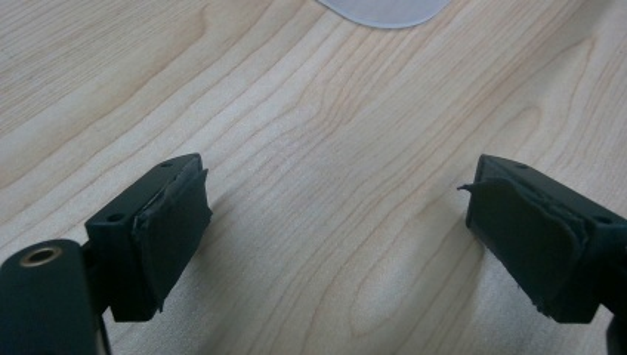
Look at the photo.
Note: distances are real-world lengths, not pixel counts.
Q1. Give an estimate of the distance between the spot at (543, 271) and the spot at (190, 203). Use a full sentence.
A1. The segment joining the spot at (543, 271) and the spot at (190, 203) has a length of 0.082 metres.

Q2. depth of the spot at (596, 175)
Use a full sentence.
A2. From the lens, the spot at (596, 175) is about 0.107 metres away.

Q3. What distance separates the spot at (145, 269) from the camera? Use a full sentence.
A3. The spot at (145, 269) lies at roughly 0.063 metres from the camera.

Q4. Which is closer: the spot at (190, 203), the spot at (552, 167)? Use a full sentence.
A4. Looking at the spot at (190, 203) and the spot at (552, 167), the camera sits closer to the spot at (190, 203).

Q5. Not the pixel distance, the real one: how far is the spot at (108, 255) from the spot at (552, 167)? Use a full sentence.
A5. Measured point to point, the spot at (108, 255) and the spot at (552, 167) are 0.131 metres apart.

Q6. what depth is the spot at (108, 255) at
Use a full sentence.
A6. The depth at the spot at (108, 255) is 0.061 metres.

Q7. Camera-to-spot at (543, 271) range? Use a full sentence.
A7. In camera coordinates, the spot at (543, 271) has a depth of 0.067 metres.

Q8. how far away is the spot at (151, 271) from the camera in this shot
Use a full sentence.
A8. Relative to the camera, the spot at (151, 271) sits at a depth of 0.064 metres.

